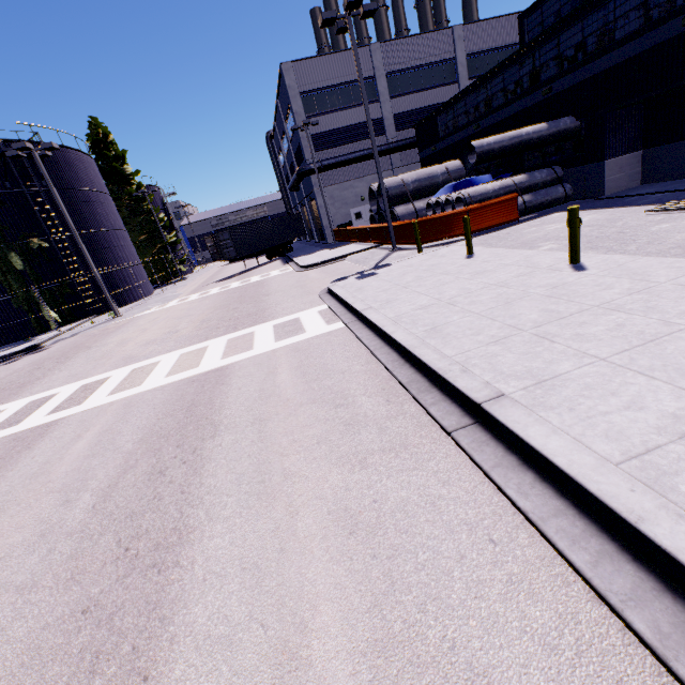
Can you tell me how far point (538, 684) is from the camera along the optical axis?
1840 mm

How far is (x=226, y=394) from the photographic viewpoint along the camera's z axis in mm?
6500

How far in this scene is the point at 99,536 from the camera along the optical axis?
3.79m

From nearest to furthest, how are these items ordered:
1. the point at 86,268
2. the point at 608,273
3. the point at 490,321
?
the point at 490,321
the point at 608,273
the point at 86,268

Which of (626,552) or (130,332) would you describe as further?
(130,332)

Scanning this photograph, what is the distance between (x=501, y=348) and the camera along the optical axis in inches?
190

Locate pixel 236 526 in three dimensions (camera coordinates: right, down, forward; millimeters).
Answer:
(-1063, 1832, 3418)

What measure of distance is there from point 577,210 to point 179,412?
348 inches

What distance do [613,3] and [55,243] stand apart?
109ft

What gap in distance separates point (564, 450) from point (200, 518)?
11.8 feet

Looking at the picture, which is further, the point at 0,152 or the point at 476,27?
the point at 476,27

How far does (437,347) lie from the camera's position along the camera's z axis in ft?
17.7

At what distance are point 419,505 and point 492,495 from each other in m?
0.65

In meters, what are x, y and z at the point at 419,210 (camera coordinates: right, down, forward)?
(4.83, -8.35, 21.62)

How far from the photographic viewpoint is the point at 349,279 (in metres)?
12.6

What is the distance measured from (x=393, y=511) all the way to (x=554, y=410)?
1.87m

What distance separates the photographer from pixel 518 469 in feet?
10.1

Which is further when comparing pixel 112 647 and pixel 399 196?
pixel 399 196

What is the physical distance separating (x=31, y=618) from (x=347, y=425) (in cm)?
347

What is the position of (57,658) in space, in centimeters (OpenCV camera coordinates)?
(-220, 244, 264)

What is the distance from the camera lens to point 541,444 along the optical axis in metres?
2.99

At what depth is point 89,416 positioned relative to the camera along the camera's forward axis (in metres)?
7.27

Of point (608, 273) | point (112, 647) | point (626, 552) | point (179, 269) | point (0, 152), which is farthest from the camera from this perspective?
point (179, 269)
